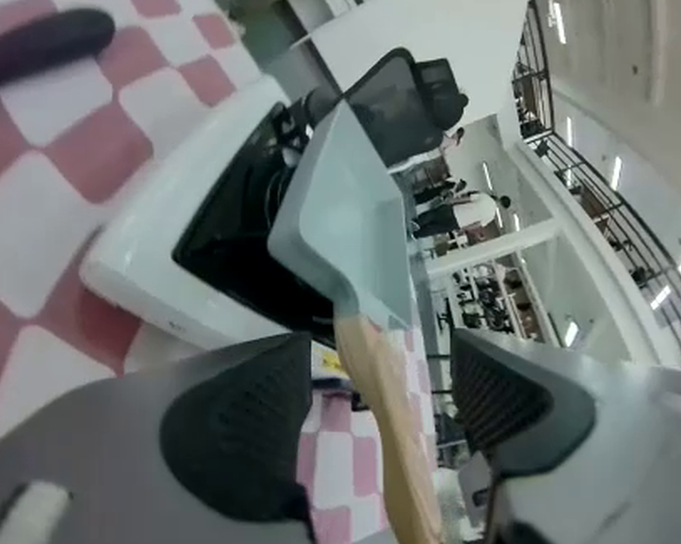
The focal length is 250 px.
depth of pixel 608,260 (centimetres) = 225
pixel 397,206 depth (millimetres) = 331
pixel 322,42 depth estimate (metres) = 2.11
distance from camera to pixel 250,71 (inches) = 13
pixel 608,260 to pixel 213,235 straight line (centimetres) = 413
